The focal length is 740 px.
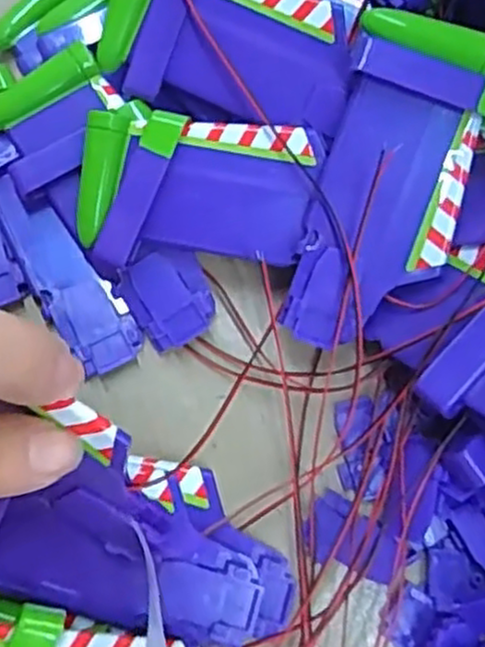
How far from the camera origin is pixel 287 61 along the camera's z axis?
200mm

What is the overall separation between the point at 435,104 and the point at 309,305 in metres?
0.06

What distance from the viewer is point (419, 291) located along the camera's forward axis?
0.666 feet

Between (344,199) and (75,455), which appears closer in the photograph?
(75,455)

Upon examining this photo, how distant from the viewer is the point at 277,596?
8.04 inches

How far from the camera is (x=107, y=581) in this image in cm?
19.6

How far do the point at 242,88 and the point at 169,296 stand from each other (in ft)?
0.21

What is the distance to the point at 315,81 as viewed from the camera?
0.655 feet

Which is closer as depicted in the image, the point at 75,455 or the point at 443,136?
the point at 75,455

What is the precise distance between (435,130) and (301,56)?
1.67 inches

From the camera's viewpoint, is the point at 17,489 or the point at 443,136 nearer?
the point at 17,489

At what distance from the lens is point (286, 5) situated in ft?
0.64

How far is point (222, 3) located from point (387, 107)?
5.6 centimetres

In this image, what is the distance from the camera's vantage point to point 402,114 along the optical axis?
0.19 m

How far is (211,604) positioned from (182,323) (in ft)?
0.24

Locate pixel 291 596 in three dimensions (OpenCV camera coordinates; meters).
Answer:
(0.013, 0.071, 0.205)

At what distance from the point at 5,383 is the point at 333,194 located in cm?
10.3

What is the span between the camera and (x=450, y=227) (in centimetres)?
19.8

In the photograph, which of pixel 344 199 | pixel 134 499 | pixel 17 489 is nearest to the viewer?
pixel 17 489

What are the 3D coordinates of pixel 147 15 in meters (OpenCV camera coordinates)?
(-0.027, -0.088, 0.202)

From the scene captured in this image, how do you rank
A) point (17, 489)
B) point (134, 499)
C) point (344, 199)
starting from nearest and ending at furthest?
point (17, 489), point (134, 499), point (344, 199)

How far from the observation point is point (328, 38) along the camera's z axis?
0.644 feet

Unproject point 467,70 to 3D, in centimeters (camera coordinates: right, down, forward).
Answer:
(5.8, -6.5, 18.5)
